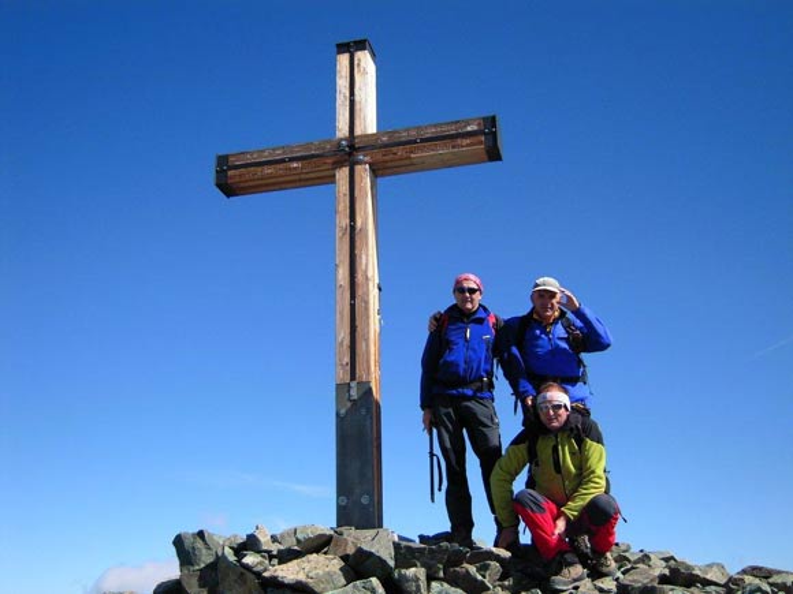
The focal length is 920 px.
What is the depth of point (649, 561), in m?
7.961
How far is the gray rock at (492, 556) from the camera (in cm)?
741.8
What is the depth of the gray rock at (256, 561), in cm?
734.4
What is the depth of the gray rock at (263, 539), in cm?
765.6
